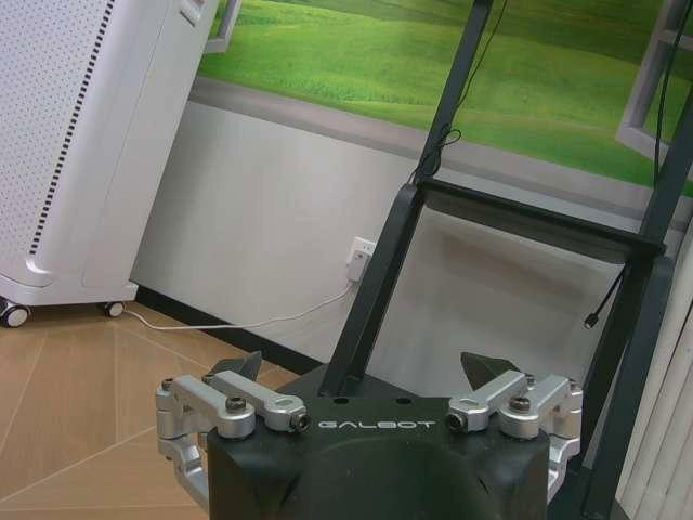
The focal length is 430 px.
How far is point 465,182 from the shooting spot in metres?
1.137

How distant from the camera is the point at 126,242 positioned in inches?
43.20

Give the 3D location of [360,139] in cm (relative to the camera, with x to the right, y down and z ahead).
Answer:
(5.1, -35.9, 122.0)

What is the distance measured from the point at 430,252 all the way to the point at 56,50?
98.1 centimetres

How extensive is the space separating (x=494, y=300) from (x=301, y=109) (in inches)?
30.72

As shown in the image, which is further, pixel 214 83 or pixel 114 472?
pixel 214 83

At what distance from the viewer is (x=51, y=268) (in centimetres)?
91.7

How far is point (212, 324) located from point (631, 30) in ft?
4.547

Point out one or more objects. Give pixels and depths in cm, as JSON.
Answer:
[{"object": "black TV stand", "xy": [378, 280], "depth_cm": 92.9}]

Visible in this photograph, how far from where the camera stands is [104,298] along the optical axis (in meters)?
1.092

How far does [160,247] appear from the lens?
1381mm

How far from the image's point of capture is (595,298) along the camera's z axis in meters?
1.045

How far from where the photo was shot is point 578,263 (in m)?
1.058

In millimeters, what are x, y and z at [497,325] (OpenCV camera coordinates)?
(404, 161, 1101)

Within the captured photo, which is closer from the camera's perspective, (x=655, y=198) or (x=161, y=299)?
(x=655, y=198)

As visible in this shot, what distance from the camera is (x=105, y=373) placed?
2.801 ft

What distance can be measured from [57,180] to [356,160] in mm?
733

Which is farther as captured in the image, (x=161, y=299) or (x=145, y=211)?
(x=161, y=299)
